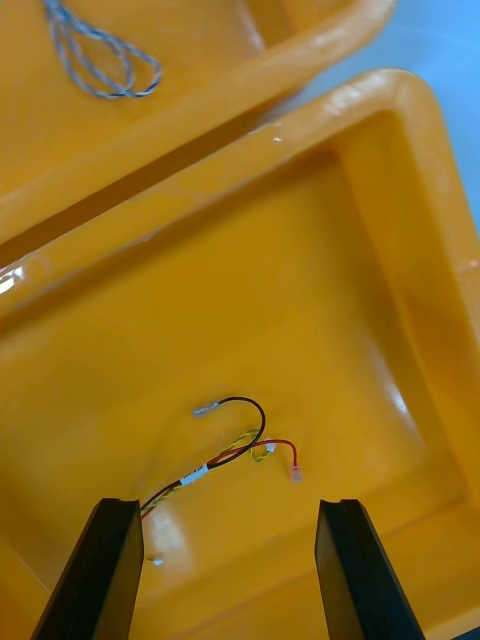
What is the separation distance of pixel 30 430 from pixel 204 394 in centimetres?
11.0

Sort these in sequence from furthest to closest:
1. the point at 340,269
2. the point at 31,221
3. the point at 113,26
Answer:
the point at 340,269 → the point at 113,26 → the point at 31,221

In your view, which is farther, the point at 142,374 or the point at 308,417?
the point at 308,417

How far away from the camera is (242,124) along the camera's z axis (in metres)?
0.156

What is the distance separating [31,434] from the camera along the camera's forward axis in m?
0.244

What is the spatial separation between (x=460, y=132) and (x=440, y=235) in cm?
8.9

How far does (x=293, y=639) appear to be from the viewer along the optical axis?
268 millimetres

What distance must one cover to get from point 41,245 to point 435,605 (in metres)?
0.304

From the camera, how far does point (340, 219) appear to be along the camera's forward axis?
8.95 inches

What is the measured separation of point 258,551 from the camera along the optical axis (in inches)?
11.30

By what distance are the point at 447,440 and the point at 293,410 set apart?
0.117 metres

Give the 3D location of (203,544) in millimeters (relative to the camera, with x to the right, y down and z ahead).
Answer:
(-20, 161, 280)

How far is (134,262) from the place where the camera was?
22.2 centimetres

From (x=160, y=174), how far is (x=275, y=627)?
31.0 cm

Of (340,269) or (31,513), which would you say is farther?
(31,513)

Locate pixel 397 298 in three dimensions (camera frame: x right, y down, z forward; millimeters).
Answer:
(102, -13, 241)

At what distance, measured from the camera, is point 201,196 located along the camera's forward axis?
0.154 meters

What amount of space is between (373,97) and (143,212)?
0.099 m

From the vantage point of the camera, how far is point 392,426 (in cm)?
27.0

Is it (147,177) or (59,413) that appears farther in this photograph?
(59,413)

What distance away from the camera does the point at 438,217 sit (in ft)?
0.553

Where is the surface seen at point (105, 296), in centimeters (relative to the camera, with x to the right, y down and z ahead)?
(-7.2, -1.3, 22.5)

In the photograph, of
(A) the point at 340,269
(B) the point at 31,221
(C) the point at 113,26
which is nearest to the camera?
(B) the point at 31,221
